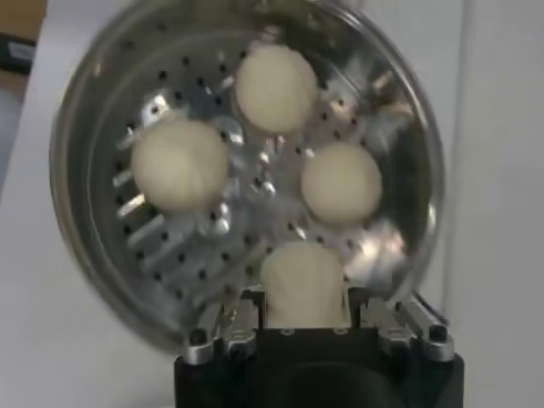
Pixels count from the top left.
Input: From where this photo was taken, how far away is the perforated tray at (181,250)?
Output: 0.313 m.
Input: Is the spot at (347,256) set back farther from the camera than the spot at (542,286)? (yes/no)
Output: No.
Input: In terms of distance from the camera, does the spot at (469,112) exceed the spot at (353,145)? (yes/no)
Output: Yes.
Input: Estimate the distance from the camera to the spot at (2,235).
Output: 0.421 m.
